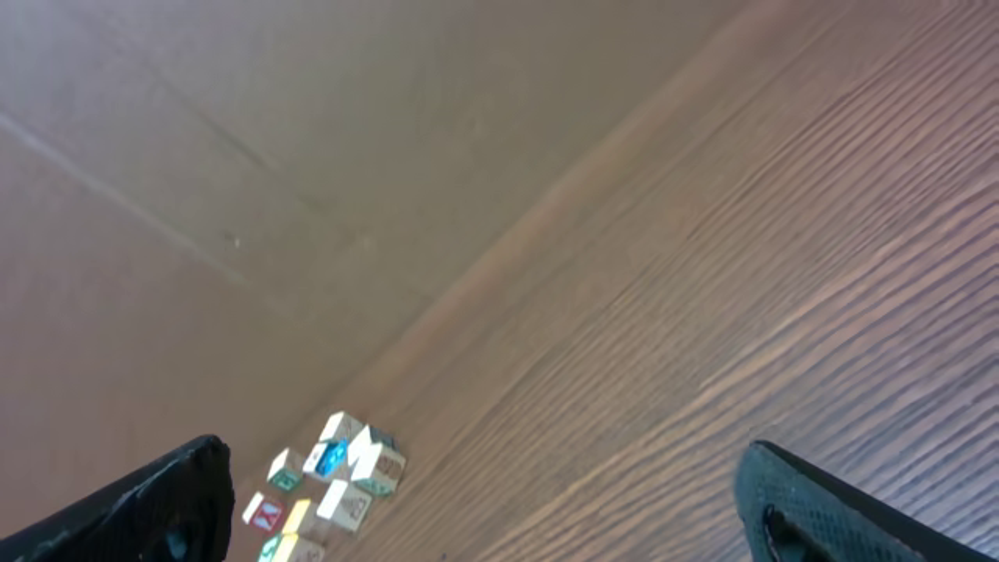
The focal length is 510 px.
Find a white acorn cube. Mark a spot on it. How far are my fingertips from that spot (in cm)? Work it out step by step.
Where the fingertips would meet: pixel (493, 464), depth ≈ 9.5 cm
White acorn cube: pixel (345, 505), depth ≈ 42.8 cm
Ahead = object depth − fingertip depth = 42.8 − 9.5 = 33.3 cm
Right of the fingertips ≈ -12.6 cm
Down from the fingertips ≈ 15.7 cm
Total distance = √(ahead² + right² + down²) = √(33.3² + (-12.6)² + 15.7²) = 38.9 cm
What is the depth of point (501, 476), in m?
0.342
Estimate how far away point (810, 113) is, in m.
0.348
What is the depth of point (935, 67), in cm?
29.4
